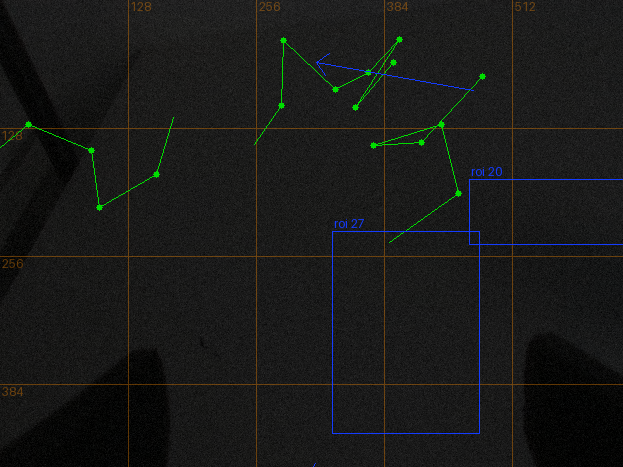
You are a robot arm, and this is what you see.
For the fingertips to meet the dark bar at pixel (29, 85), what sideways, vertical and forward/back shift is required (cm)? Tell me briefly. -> The fingertips need to go 21.2 centimetres to the left, 2.3 centimetres up and 31.6 centimetres forward.
